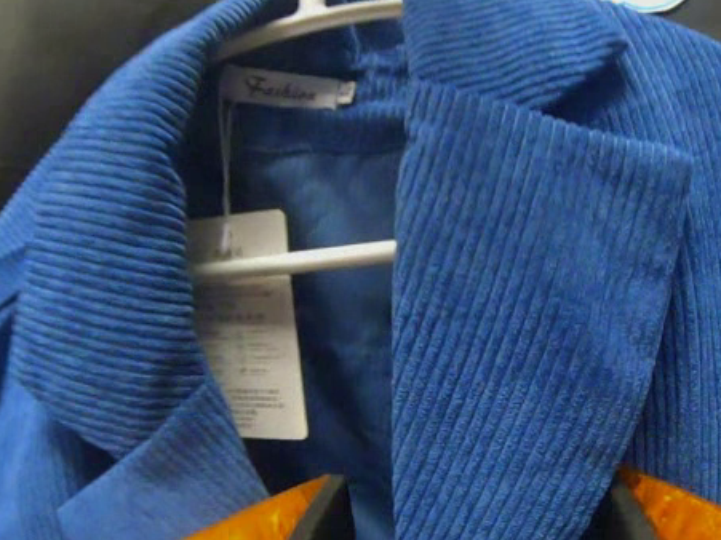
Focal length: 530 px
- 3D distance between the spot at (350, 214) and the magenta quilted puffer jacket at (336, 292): can't see any magenta quilted puffer jacket
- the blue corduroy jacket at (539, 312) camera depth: 0.121 metres
